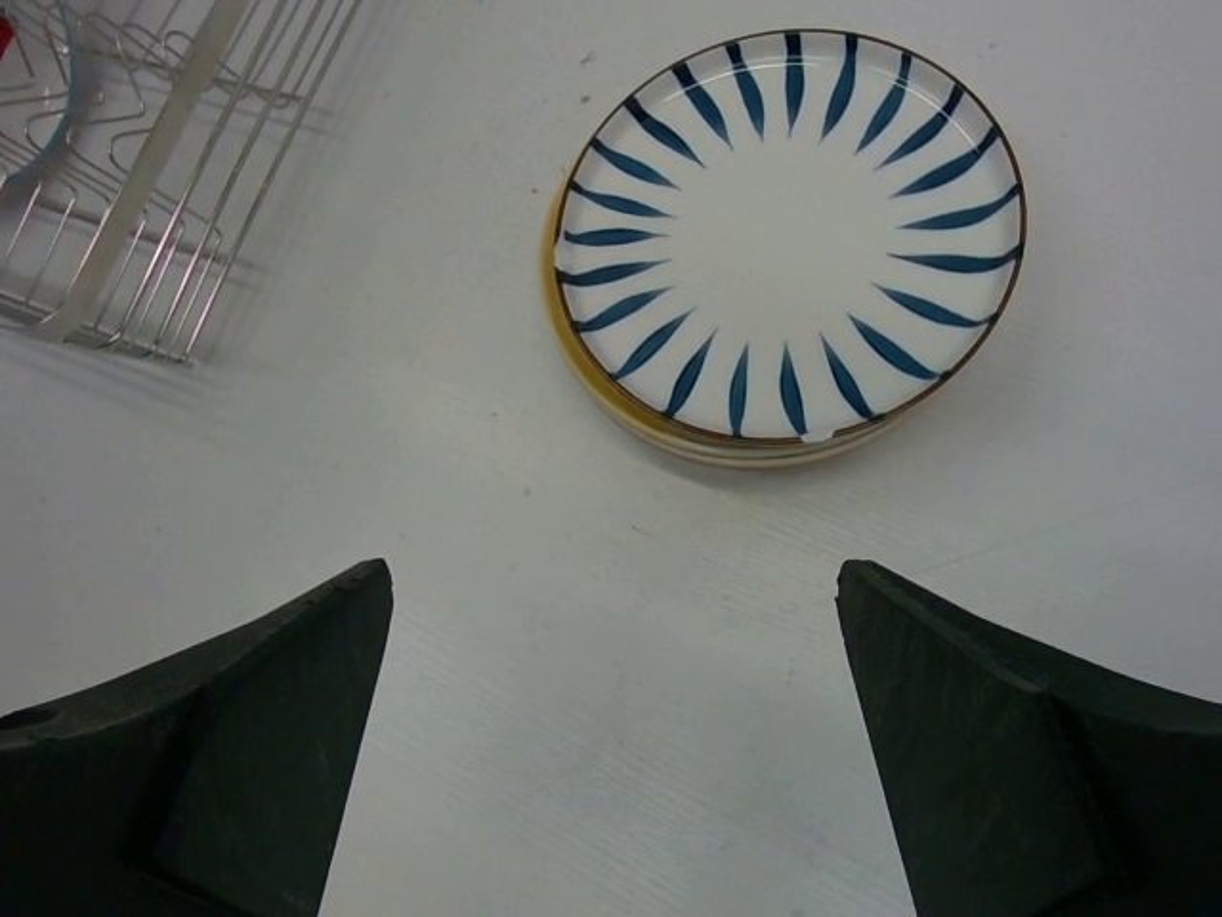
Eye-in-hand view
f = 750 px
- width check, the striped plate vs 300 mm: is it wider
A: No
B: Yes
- A: No
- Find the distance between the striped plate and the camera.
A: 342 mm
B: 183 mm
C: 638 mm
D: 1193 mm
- A: 342 mm
